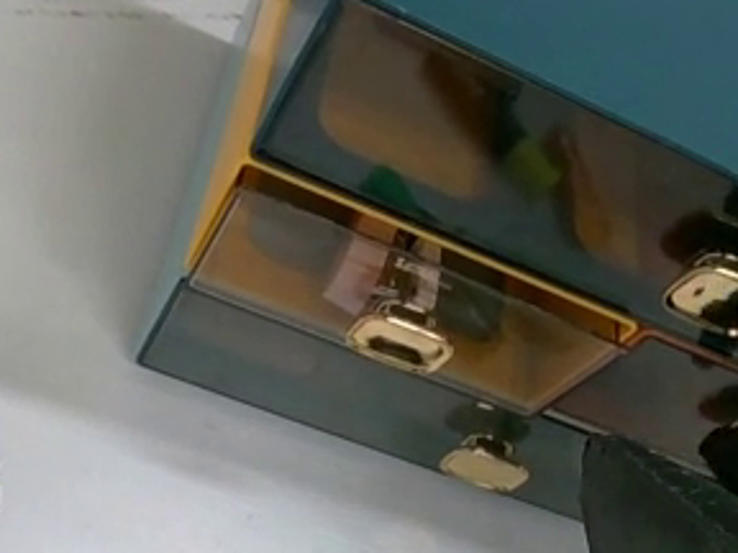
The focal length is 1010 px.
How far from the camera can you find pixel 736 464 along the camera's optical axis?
39.7 cm

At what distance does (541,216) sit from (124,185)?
0.241 meters

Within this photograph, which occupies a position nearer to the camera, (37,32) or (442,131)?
(442,131)

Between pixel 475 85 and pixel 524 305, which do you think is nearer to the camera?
pixel 475 85

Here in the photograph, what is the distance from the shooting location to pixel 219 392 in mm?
458

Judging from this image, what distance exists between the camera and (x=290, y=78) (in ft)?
1.015

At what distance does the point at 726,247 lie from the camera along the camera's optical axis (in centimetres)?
34.4

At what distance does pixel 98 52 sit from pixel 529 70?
1.030ft

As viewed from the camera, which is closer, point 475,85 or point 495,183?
point 475,85

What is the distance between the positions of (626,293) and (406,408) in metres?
0.120

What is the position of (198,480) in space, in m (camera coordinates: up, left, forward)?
(-0.090, 0.075, 0.433)

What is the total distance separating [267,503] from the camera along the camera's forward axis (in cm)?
44.2

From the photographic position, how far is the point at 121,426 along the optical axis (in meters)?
0.430

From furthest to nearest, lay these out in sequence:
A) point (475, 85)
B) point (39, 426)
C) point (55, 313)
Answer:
1. point (55, 313)
2. point (39, 426)
3. point (475, 85)

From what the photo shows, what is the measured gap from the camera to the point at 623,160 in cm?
32.0

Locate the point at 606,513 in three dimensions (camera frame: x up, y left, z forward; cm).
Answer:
(-3.3, -3.3, 14.0)

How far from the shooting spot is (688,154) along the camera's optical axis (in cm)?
31.5

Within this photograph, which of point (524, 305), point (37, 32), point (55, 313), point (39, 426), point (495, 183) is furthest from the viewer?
point (37, 32)

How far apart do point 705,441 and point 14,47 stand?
38.7cm

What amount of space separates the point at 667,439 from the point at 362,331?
16.0 cm

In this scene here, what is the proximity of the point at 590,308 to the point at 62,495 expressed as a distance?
8.80 inches

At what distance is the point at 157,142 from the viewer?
1.721 ft

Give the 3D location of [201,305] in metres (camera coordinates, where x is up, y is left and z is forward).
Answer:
(-0.012, 0.068, 0.400)
